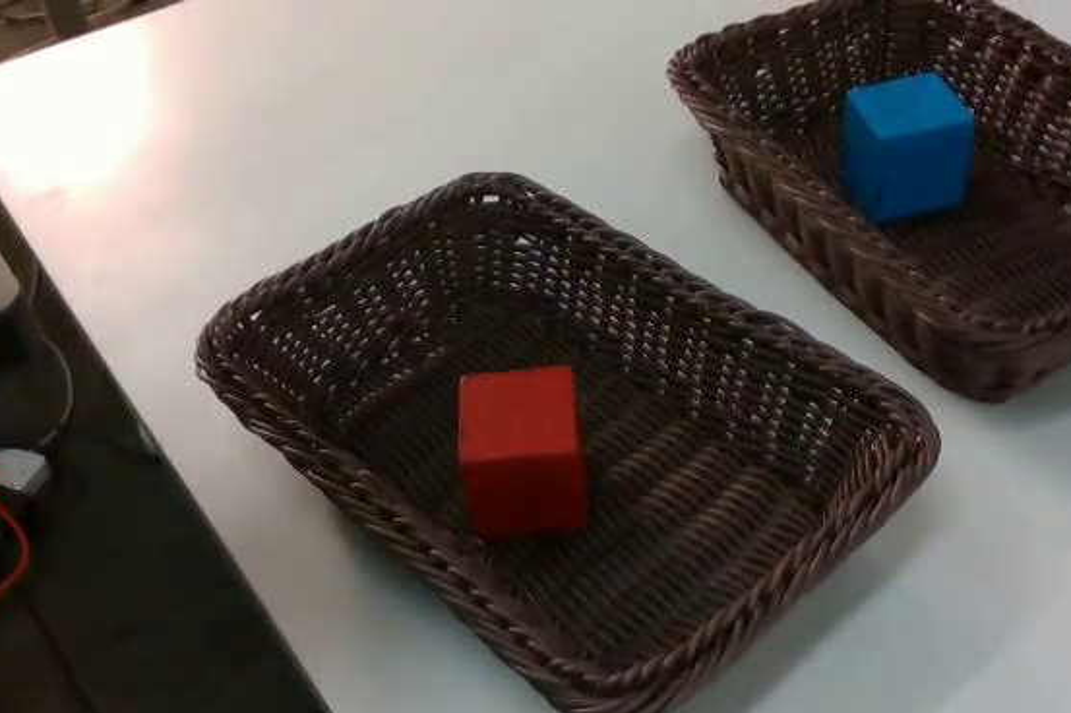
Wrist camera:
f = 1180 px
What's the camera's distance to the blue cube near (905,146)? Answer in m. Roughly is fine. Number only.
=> 0.59
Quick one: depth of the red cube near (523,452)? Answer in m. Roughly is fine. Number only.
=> 0.47
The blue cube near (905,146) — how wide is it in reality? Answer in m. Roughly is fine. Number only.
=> 0.07
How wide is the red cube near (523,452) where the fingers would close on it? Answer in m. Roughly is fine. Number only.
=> 0.05
